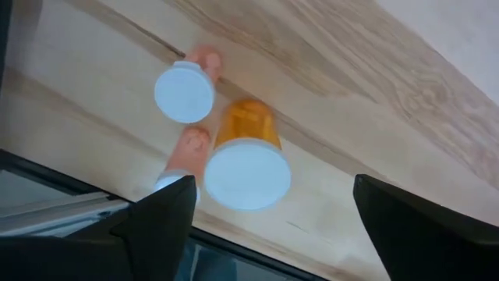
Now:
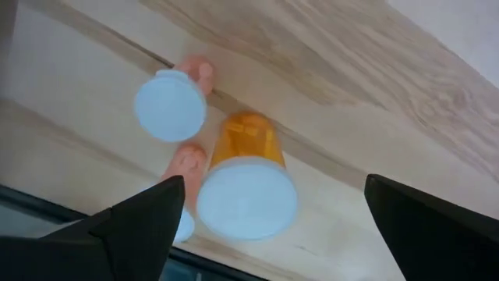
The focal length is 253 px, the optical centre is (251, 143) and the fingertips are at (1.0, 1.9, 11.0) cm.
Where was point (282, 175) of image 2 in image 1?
[278, 156]
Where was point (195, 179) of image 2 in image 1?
[200, 158]
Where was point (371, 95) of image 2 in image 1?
[362, 88]
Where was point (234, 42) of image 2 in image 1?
[240, 36]
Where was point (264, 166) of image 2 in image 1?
[262, 148]
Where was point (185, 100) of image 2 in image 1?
[198, 88]
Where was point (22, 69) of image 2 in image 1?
[44, 51]
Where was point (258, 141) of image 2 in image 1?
[258, 126]
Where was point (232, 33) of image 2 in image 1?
[239, 27]
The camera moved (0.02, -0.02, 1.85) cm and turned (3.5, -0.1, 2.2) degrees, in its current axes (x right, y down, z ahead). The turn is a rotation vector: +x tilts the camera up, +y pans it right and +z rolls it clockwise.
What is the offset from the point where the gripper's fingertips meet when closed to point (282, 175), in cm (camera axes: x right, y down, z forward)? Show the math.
Match in image 1: (278, 156)
Lens distortion: small
With the camera's turn undone = (278, 156) rotated by (-3.5, 0.1, -2.2) degrees = (279, 171)
Parallax in y = 171 - 175 = -4 px, too small to triangulate
Depth by eye ≈ 10.7 cm
Right of the camera = (x - centre x) · depth / focal length = (282 - 251) · 10.7 / 253 = 1.3 cm
Down from the camera = (y - centre y) · depth / focal length = (175 - 143) · 10.7 / 253 = 1.4 cm
Offset = (right, down, depth) - fingertips = (1.3, 1.4, 10.7) - (1.0, 1.9, 11.0) = (0.3, -0.5, -0.3) cm
If I closed now, would that point be between the fingertips? yes
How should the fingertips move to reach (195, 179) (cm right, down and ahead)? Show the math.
Match in image 1: (200, 158)
Lens distortion: small
With the camera's turn undone = (200, 158) rotated by (-3.5, 0.1, -2.2) degrees = (201, 176)
Parallax in x = 201 - 195 = 6 px, too small to triangulate
Depth by eye ≈ 15.9 cm
Right of the camera = (x - centre x) · depth / focal length = (195 - 251) · 15.9 / 253 = -3.5 cm
Down from the camera = (y - centre y) · depth / focal length = (179 - 143) · 15.9 / 253 = 2.3 cm
Offset = (right, down, depth) - fingertips = (-3.5, 2.3, 15.9) - (1.0, 1.9, 11.0) = (-4.5, 0.4, 4.9) cm
If I closed now, would that point be between the fingertips? no
